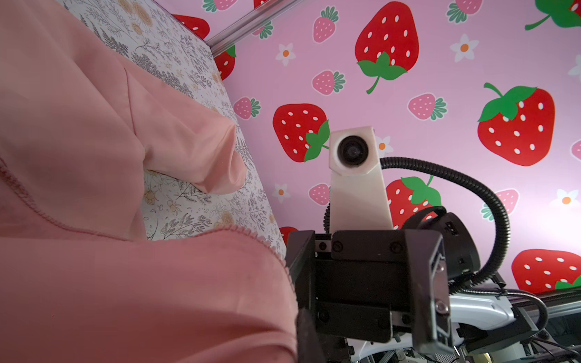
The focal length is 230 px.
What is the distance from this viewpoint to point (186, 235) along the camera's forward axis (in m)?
0.359

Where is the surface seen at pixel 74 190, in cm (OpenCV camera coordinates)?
(-20.1, 0.8, 22.1)

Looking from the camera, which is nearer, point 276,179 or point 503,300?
point 503,300

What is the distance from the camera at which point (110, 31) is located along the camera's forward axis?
37.3 cm

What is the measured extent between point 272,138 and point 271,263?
2.274ft

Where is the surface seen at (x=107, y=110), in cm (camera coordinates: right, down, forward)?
(-17.9, -6.5, 23.3)

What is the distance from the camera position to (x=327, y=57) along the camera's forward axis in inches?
27.32

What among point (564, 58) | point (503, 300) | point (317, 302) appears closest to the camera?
point (317, 302)

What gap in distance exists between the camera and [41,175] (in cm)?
20.3

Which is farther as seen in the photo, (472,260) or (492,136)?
(492,136)

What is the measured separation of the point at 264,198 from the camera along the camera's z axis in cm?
68.9

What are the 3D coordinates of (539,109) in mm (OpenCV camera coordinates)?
(621, -167, 571)

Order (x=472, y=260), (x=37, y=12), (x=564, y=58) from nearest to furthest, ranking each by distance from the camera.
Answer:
(x=472, y=260), (x=37, y=12), (x=564, y=58)

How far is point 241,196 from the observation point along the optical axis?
56.1 cm

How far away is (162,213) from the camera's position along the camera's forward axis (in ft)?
1.090

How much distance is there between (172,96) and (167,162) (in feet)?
0.308

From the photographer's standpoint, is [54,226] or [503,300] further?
[503,300]

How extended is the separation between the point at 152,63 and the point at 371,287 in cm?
49.5

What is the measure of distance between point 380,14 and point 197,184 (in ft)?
2.117

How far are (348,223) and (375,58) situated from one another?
0.627 meters

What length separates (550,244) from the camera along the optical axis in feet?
1.948

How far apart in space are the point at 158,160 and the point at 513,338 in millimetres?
547

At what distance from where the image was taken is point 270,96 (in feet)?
2.457
